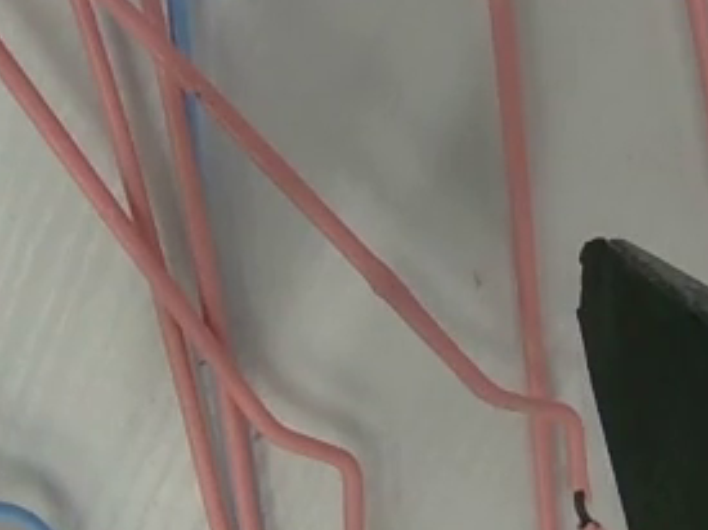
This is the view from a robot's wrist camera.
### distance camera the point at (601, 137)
Somewhere near 23.6cm.

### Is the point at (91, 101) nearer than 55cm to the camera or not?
Yes

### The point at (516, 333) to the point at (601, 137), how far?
It's about 4.6cm.

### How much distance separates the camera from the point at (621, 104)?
The camera is 23.5cm from the point at (621, 104).

